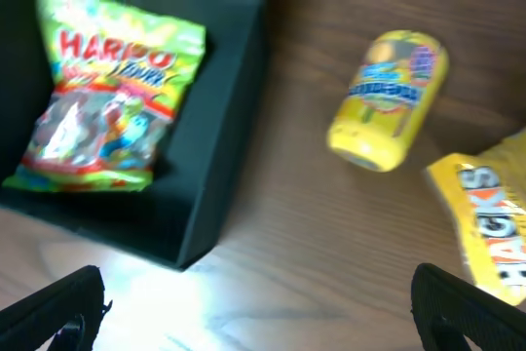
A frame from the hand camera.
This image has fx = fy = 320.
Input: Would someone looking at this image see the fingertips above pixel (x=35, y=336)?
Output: yes
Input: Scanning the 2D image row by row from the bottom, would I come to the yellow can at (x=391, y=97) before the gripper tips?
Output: no
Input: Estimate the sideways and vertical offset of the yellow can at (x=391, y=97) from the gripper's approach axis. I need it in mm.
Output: right 92 millimetres / up 30 millimetres
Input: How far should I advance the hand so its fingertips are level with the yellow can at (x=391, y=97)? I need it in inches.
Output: 5.6 inches
